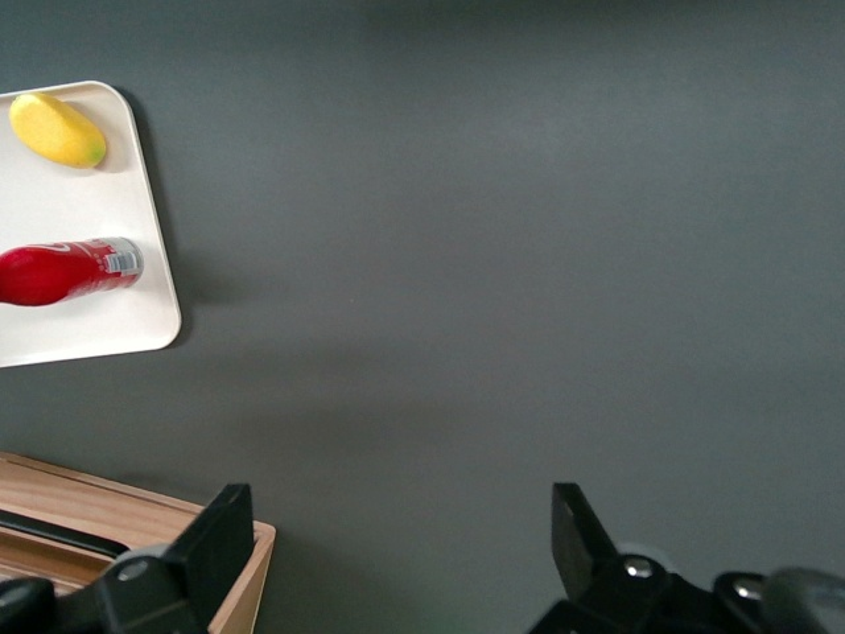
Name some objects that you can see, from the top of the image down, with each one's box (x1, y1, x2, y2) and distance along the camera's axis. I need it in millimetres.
1. white tray: [0, 82, 181, 367], 514 mm
2. yellow mango: [9, 92, 106, 168], 452 mm
3. red bottle: [0, 238, 143, 306], 363 mm
4. wooden box: [0, 452, 276, 634], 547 mm

